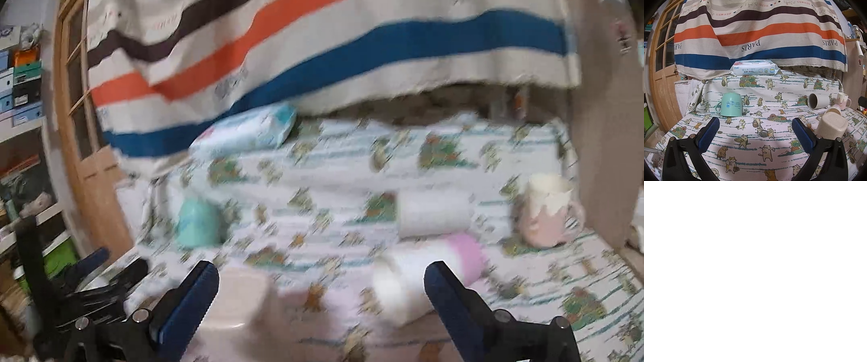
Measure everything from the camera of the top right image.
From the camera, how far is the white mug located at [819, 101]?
Approximately 32.0 centimetres

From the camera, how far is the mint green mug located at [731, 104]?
Approximately 30.7 centimetres

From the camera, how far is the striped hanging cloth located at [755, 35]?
Approximately 38.4 centimetres

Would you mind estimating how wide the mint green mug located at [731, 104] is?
Approximately 8.7 centimetres

